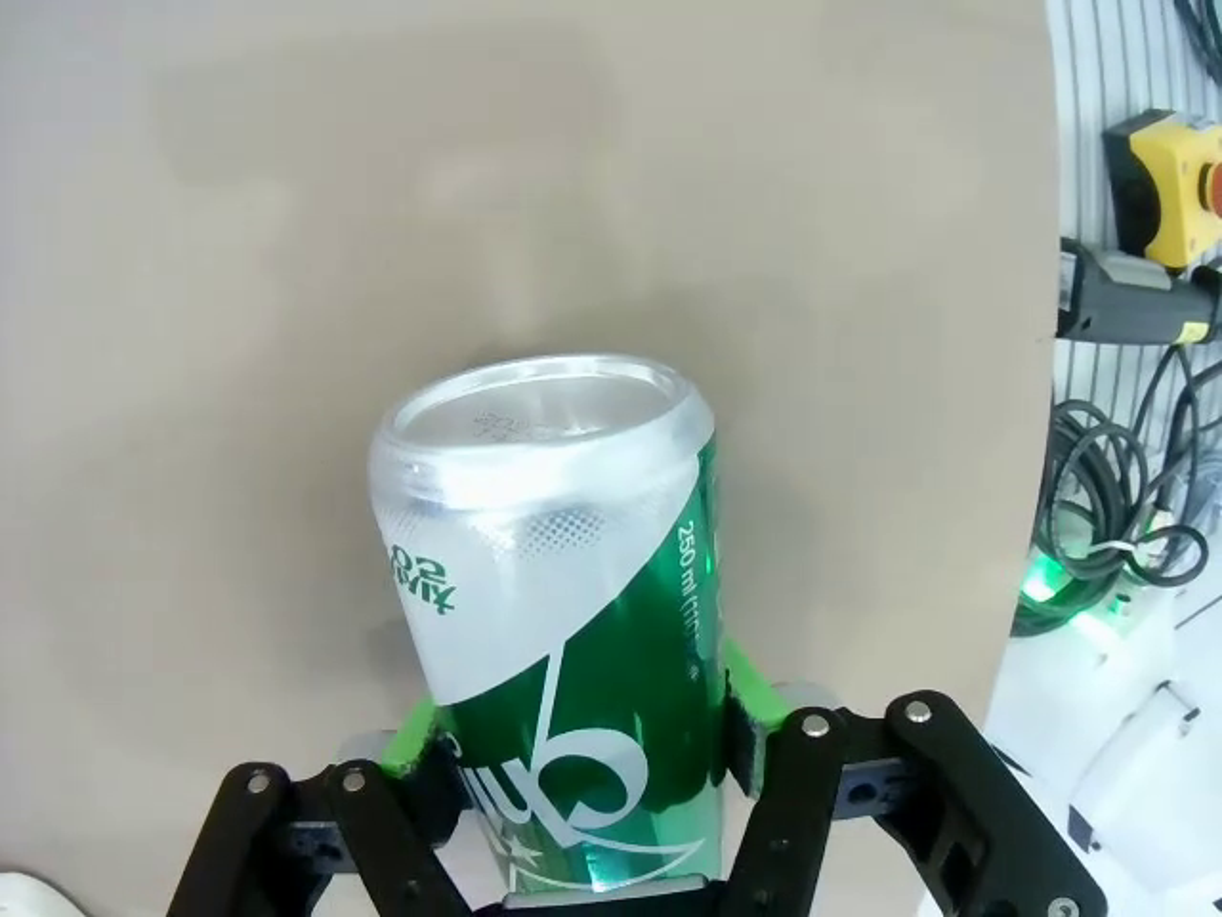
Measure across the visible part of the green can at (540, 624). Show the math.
Physical size ≈ 4.6 cm
Edge pixels: (409, 629), (718, 618)
Size in the image = √((718 − 409)² + (629 − 618)²) = 309 px
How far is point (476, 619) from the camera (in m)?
0.089
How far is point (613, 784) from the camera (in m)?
0.100
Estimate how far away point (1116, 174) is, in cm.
31.0
